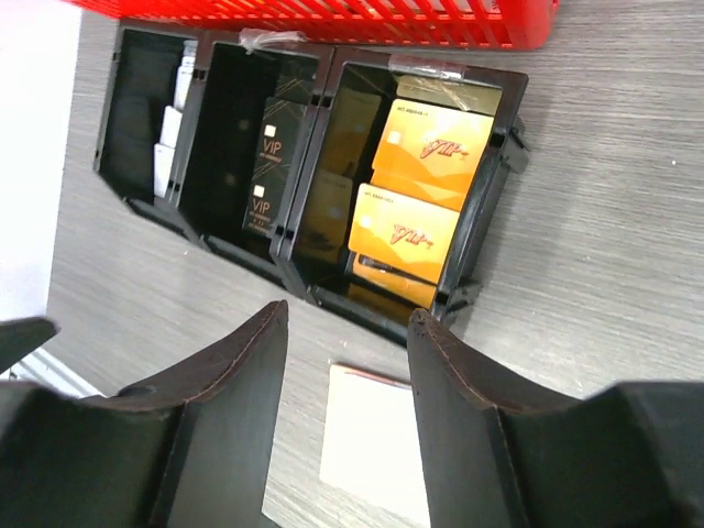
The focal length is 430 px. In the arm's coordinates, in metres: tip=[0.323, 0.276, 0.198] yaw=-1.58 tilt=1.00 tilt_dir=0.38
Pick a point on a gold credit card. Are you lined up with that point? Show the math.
Gold credit card: pixel (402, 231)
Where the gripper would land if lowered vertically: (445, 298)
Gap right in the image ≈ -0.051 m
Gap up in the image ≈ 0.045 m
Image right, in the arm's axes = (cos(yaw), sin(yaw)) = (cos(-1.58), sin(-1.58)) = (-0.009, -1.000)
Image up, in the arm's axes = (-sin(yaw), cos(yaw)) = (1.000, -0.009)
Move = gap right × image right + gap up × image up = -0.051 × (-0.009, -1.000) + 0.045 × (1.000, -0.009) = (0.045, 0.051) m
New position = tip + move = (0.323, 0.276) + (0.045, 0.051) = (0.368, 0.327) m
Length of the move = √(0.045² + 0.051²) = 0.068 m
Lined up (within 0.02 m)? 0.068 ≥ 0.02, so no
